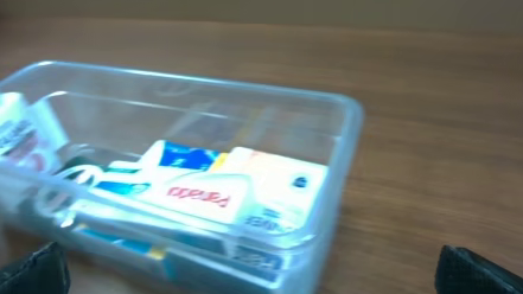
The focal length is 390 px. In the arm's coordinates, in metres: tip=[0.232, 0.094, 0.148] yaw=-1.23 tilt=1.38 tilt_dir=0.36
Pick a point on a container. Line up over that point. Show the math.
Container: at (108, 109)
Where the gripper would land: below the image
Offset right in the image ≈ -0.168 m
Offset up in the image ≈ 0.262 m
Image right, in the arm's axes = (cos(yaw), sin(yaw)) = (cos(-1.23), sin(-1.23)) = (0.334, -0.942)
Image up, in the arm's axes = (-sin(yaw), cos(yaw)) = (0.942, 0.334)
Move = offset right × image right + offset up × image up = -0.168 × (0.334, -0.942) + 0.262 × (0.942, 0.334) = (0.191, 0.246) m
New position = tip + move = (0.232, 0.094) + (0.191, 0.246) = (0.423, 0.340) m
Length of the move = √(0.191² + 0.246²) = 0.311 m
Already lined up (within 0.02 m)? 0.311 ≥ 0.02, so no
